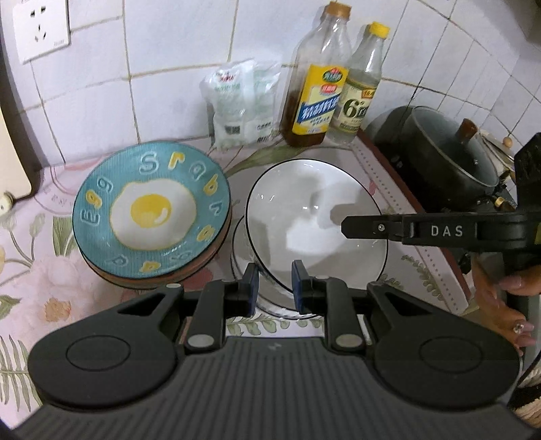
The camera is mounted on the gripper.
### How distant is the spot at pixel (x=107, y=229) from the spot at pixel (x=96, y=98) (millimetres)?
approximately 199 millimetres

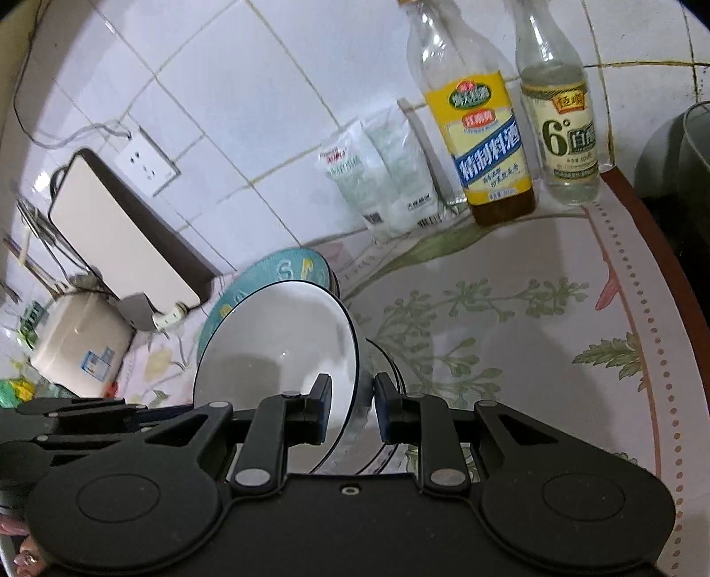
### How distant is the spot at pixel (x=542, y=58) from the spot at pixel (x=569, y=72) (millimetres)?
approximately 26 millimetres

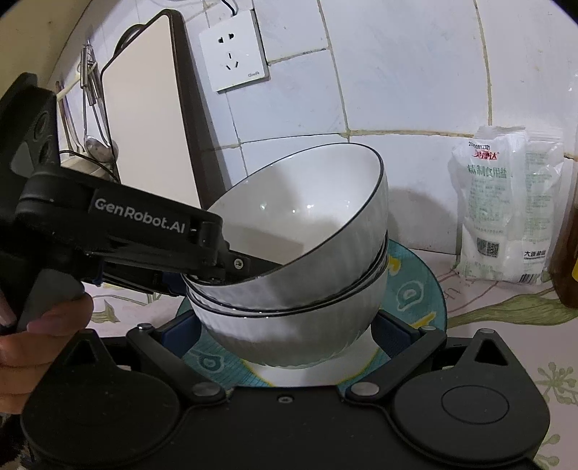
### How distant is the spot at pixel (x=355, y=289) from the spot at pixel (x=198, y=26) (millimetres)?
approximately 377 millimetres

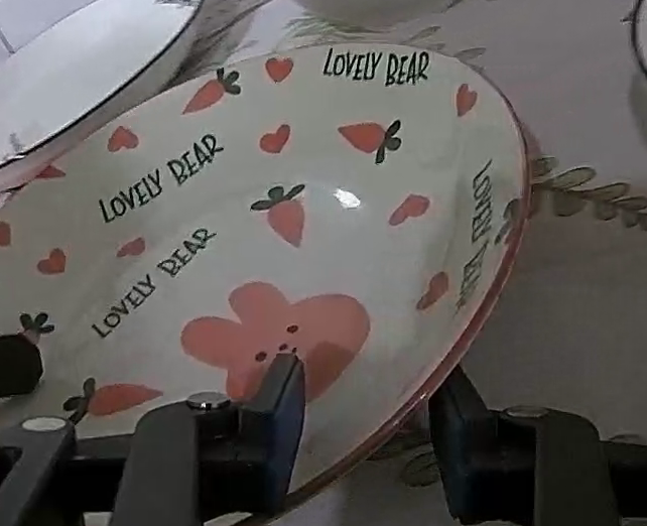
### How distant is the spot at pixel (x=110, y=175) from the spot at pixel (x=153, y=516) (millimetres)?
approximately 191 millimetres

